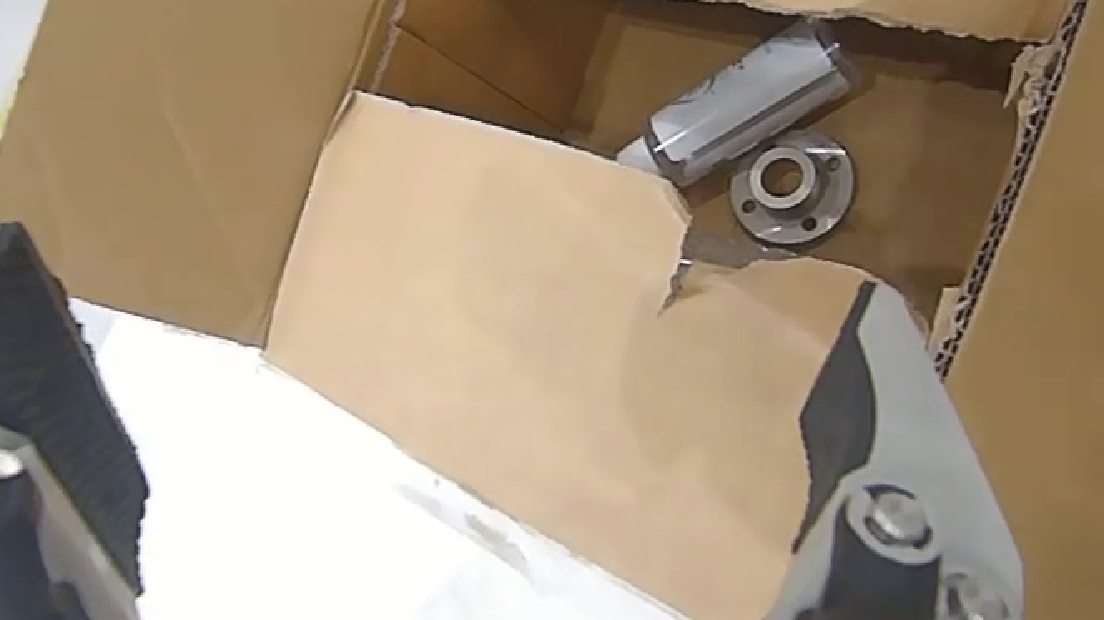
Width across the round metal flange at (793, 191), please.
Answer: Roughly 5.7 cm.
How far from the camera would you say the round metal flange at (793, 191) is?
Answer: It's about 37.2 cm away.
